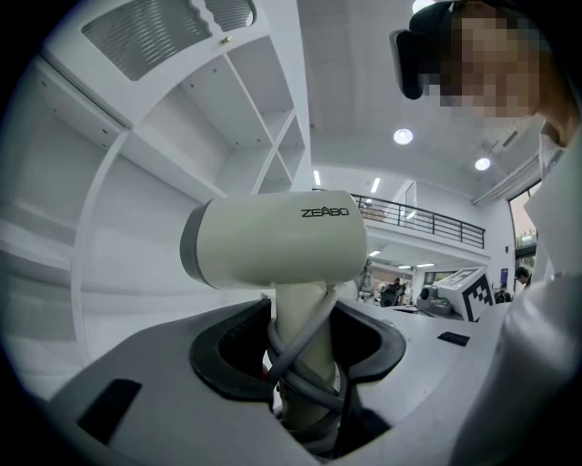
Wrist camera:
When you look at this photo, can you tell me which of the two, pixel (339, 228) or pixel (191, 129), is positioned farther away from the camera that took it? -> pixel (191, 129)
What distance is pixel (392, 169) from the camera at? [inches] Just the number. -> 150.9
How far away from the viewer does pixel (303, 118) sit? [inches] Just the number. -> 47.1
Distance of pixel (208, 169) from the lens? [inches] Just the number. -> 20.2
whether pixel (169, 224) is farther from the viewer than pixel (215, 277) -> yep
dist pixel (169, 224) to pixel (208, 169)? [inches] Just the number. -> 11.0
